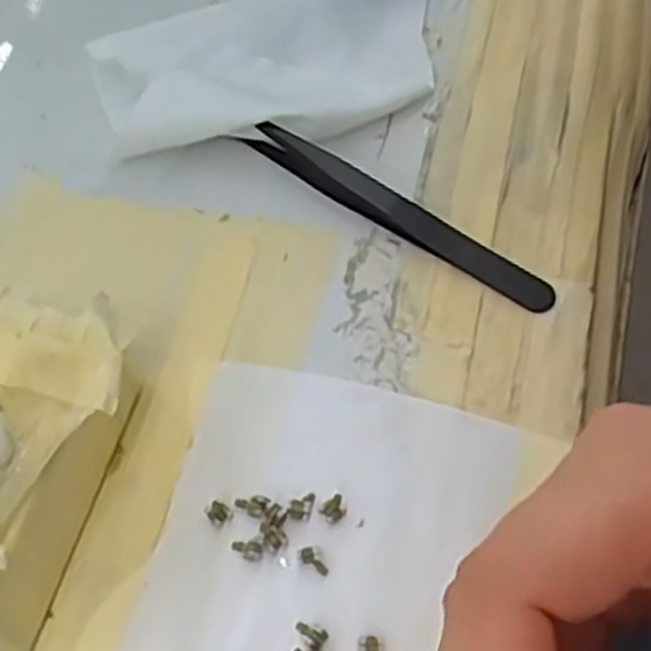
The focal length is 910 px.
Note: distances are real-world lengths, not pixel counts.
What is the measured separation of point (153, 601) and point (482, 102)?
0.187 m

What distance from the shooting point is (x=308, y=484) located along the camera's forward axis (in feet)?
0.789

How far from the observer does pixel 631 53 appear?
12.46 inches

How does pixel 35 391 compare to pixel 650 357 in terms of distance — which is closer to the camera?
pixel 35 391

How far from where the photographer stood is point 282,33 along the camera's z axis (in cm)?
32.3

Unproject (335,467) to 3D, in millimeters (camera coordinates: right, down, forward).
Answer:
(3, 38, 242)

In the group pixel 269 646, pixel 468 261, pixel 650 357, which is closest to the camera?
pixel 269 646

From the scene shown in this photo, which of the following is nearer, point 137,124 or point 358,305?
point 358,305

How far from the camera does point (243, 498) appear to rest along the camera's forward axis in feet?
0.785

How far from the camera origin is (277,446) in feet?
0.810

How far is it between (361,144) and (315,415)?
9.5 centimetres

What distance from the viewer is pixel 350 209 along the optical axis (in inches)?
11.25

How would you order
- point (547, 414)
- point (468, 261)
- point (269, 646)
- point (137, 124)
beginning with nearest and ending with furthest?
point (269, 646)
point (547, 414)
point (468, 261)
point (137, 124)

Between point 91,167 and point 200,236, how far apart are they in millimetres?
49

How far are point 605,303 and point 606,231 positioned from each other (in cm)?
2.6

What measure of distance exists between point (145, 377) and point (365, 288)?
2.71 inches

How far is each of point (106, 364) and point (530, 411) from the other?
112mm

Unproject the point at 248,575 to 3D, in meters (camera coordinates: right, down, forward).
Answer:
(-0.019, 0.062, 0.229)

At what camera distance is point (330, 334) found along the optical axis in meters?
0.265

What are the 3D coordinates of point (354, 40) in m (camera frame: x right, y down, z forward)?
(0.010, -0.101, 0.322)

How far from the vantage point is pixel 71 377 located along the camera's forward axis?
22.5cm

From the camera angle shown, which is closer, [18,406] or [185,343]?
[18,406]

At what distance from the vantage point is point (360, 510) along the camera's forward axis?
0.236m
